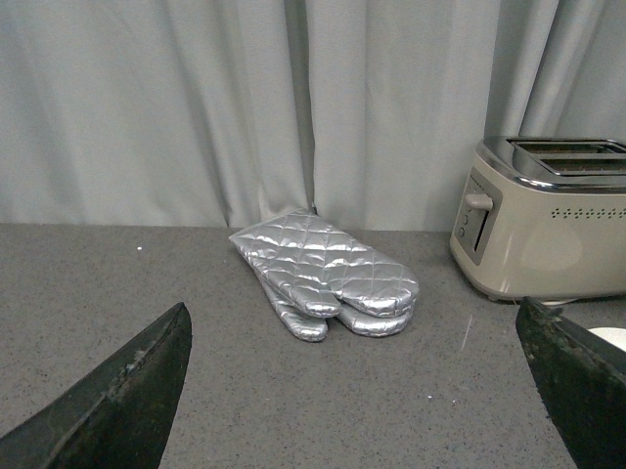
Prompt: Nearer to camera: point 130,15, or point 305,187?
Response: point 130,15

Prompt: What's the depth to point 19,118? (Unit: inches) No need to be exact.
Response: 23

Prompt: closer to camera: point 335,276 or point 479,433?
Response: point 479,433

